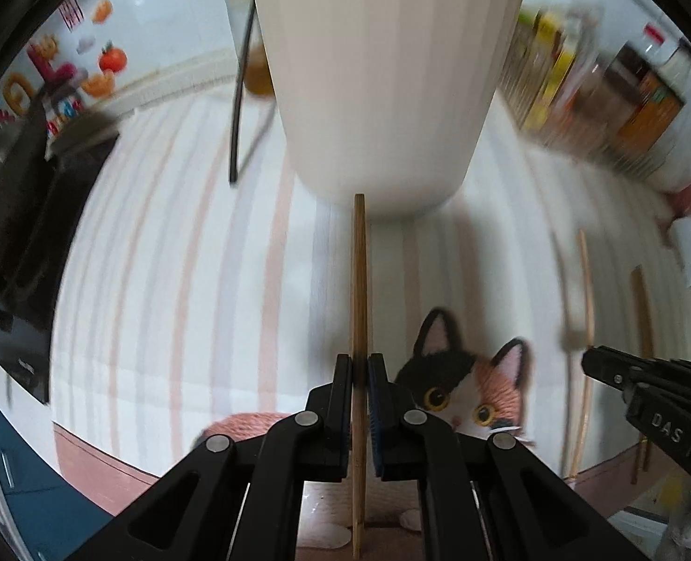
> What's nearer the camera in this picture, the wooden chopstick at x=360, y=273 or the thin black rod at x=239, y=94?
the wooden chopstick
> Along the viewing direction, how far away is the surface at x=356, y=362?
0.121m
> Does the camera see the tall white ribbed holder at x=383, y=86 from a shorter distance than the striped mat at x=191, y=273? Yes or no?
yes
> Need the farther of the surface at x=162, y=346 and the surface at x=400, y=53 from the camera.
the surface at x=162, y=346
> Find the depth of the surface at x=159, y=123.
0.286m
